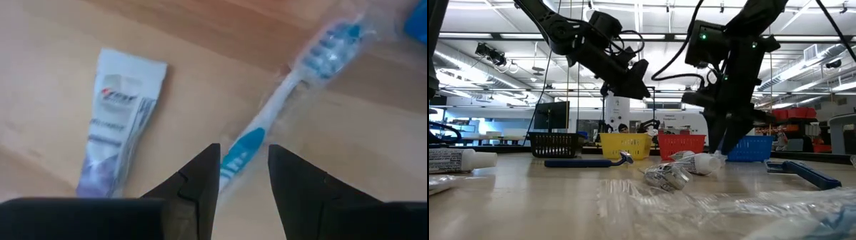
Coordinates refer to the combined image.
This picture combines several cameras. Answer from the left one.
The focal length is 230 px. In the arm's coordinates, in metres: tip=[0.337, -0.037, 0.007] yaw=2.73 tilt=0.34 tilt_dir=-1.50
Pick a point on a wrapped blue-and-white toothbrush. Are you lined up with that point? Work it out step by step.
Wrapped blue-and-white toothbrush: pixel (286, 97)
Going straight down, the gripper lands at: (250, 147)
Offset right in the picture ≈ 0.018 m
Offset up in the picture ≈ 0.026 m
Picture right, in the arm's axes = (cos(yaw), sin(yaw)) = (cos(2.73), sin(2.73)) = (-0.916, 0.400)
Picture up, in the arm's axes = (-sin(yaw), cos(yaw)) = (-0.400, -0.916)
Move = offset right × picture right + offset up × picture up = 0.018 × (-0.916, 0.400) + 0.026 × (-0.400, -0.916) = (-0.027, -0.017) m
Target = tip + move = (0.337, -0.037) + (-0.027, -0.017) = (0.310, -0.054) m
Distance to move = √((-0.027)² + (-0.017)²) = 0.032 m
Lined up (within 0.02 m)? 0.032 ≥ 0.02, so no
